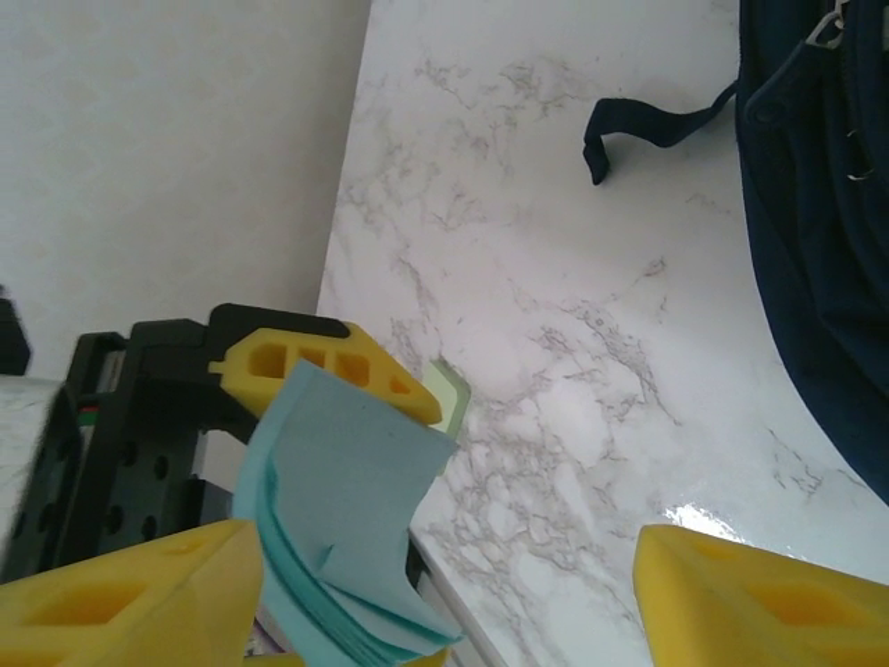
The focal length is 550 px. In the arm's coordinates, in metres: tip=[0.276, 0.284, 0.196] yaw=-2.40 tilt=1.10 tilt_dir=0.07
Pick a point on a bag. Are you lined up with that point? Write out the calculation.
Bag: pixel (810, 91)
Where the gripper would land, going straight down: (887, 478)
Error right in the picture ≈ 0.018 m (measured in the arm's xy plane; from this camera angle, the point appears left of the landing spot)
Error up in the picture ≈ 0.112 m
Picture right, in the arm's axes = (cos(yaw), sin(yaw)) = (cos(-2.40), sin(-2.40)) = (-0.737, -0.675)
Picture up, in the arm's axes = (-sin(yaw), cos(yaw)) = (0.675, -0.737)
Move = error right * picture right + error up * picture up = 0.018 * (-0.737, -0.675) + 0.112 * (0.675, -0.737) = (0.062, -0.095) m
Goal = tip + move = (0.276, 0.284) + (0.062, -0.095) = (0.338, 0.189) m
Length of the move = sqrt(0.062^2 + (-0.095)^2) = 0.113 m
Lined up (within 0.02 m)? 0.113 >= 0.02, so no
